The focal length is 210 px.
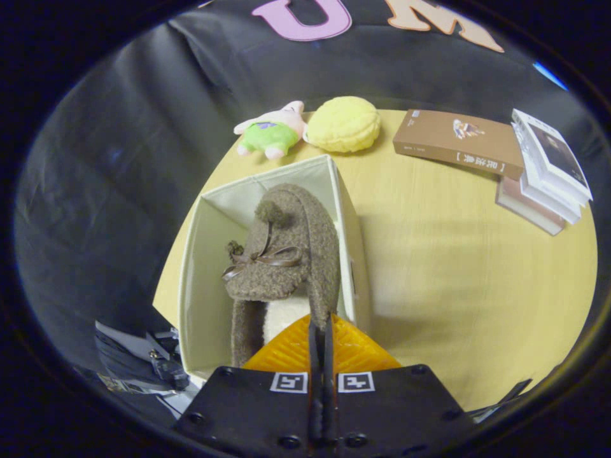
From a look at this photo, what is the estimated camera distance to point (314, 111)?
0.746 meters

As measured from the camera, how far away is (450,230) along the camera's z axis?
0.927 feet

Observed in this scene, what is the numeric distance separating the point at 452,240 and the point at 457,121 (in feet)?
1.106

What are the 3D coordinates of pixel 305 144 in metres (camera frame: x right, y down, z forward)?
(-0.004, -0.269, 0.537)

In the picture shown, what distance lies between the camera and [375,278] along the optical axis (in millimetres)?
294

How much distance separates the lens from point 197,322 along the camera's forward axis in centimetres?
21.5

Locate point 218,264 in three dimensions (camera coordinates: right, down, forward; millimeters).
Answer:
(-131, 59, 291)

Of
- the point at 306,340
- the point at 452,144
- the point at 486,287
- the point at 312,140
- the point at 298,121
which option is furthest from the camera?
the point at 298,121

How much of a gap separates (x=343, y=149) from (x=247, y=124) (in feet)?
1.039

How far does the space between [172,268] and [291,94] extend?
84.2 centimetres

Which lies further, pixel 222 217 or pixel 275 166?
pixel 275 166

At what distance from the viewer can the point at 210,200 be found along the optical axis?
0.982 feet

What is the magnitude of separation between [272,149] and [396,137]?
0.299 metres

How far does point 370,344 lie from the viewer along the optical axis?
0.301 feet

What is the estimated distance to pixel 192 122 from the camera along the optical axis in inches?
29.52

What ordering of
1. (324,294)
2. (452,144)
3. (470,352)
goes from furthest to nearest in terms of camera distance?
(452,144) > (470,352) > (324,294)

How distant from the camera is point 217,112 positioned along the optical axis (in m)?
0.805

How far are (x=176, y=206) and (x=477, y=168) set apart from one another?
1138mm

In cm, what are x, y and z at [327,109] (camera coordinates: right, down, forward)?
(4.2, -31.4, 40.0)

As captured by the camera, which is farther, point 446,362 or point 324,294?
point 446,362

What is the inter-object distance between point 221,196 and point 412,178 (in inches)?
13.54

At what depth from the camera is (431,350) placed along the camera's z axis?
0.665 feet

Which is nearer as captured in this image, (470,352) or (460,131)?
(470,352)
